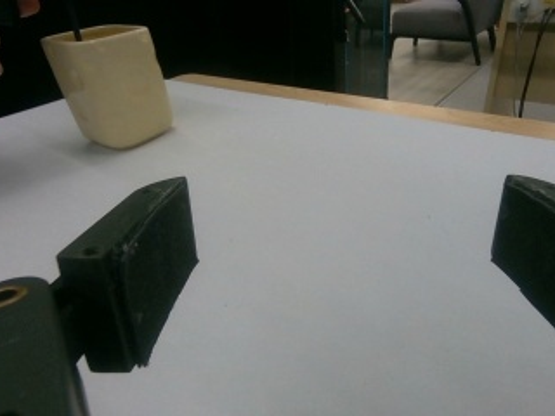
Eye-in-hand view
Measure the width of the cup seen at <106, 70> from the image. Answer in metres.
0.100
